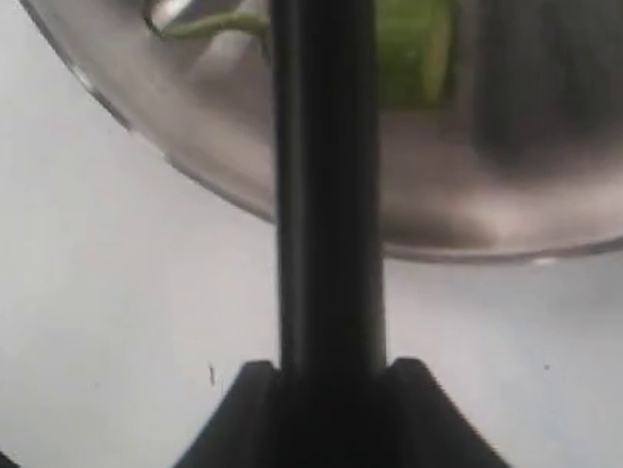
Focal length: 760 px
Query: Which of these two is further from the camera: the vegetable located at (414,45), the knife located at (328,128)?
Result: The vegetable.
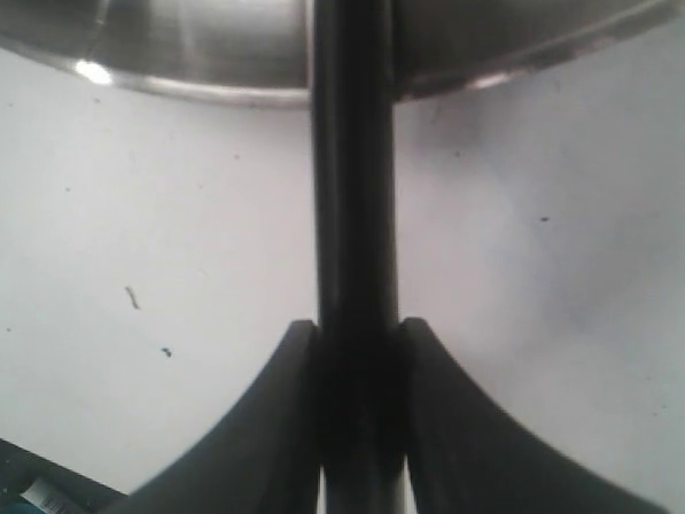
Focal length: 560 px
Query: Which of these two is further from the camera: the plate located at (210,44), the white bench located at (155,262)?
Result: The white bench.
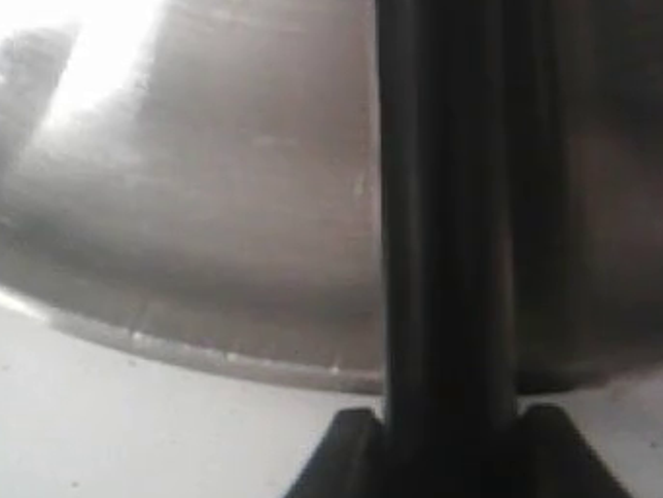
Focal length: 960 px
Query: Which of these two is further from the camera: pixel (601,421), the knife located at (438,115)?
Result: Pixel (601,421).
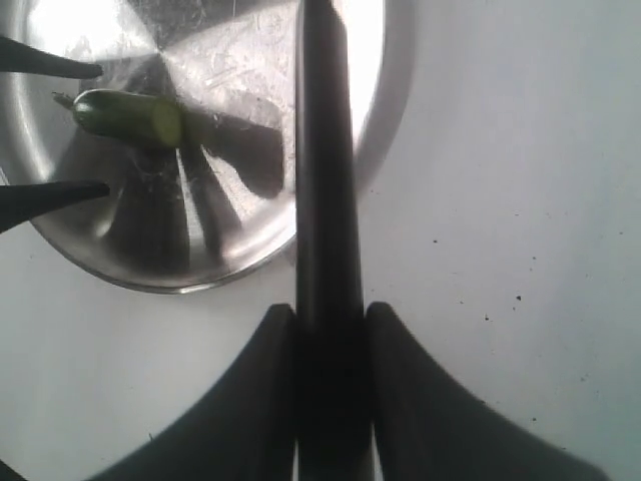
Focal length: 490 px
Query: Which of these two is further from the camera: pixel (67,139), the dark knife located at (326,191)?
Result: Pixel (67,139).
